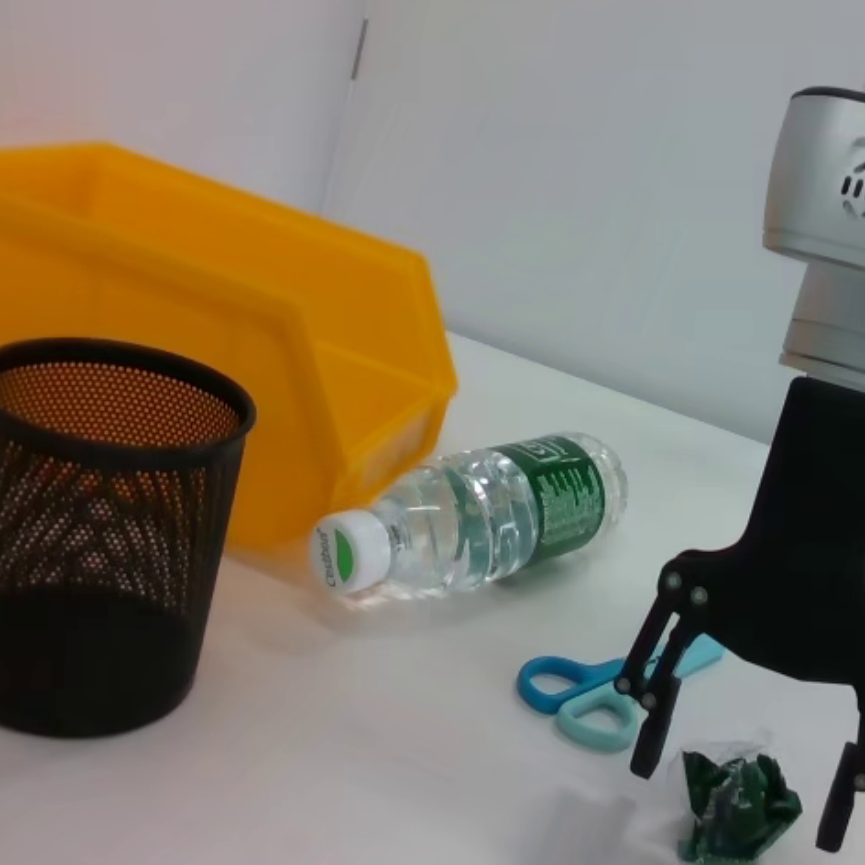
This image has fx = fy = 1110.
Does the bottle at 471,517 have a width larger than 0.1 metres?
nope

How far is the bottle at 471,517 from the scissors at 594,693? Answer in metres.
0.090 metres

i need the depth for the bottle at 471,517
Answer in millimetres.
476 millimetres

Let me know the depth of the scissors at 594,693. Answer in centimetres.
44.7 centimetres

